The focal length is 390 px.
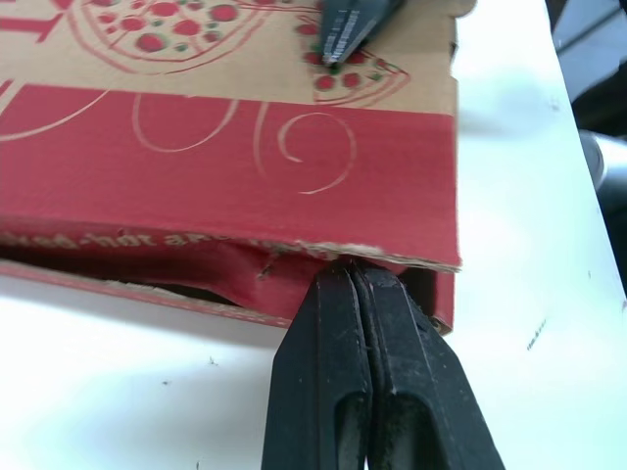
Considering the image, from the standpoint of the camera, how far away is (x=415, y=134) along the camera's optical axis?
0.107 meters

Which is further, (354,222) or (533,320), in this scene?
(533,320)

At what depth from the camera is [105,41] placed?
0.129 meters

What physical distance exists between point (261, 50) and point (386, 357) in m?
0.104

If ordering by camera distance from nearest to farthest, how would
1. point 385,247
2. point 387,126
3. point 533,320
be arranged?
point 385,247
point 387,126
point 533,320

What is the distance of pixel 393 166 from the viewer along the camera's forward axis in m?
0.100

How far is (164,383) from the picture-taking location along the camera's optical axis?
0.470ft

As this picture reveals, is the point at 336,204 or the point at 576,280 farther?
the point at 576,280

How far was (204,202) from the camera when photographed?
0.095 meters

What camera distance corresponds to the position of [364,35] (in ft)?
0.388

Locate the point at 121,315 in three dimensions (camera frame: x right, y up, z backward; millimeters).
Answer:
(-75, -30, -148)

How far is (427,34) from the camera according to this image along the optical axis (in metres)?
0.126

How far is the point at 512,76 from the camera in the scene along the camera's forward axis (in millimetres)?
239

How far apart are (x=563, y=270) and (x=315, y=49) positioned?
15.0cm

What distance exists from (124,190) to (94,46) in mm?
65

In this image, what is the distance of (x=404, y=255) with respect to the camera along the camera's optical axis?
86 mm

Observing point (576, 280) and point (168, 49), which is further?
point (576, 280)

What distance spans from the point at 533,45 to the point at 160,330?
0.917 feet

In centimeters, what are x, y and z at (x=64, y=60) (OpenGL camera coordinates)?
(-8.3, 5.7, -12.5)

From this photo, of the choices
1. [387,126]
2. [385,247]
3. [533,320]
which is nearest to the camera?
[385,247]

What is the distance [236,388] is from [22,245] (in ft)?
0.275

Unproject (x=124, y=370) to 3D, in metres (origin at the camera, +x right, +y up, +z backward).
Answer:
(-0.072, -0.050, -0.143)
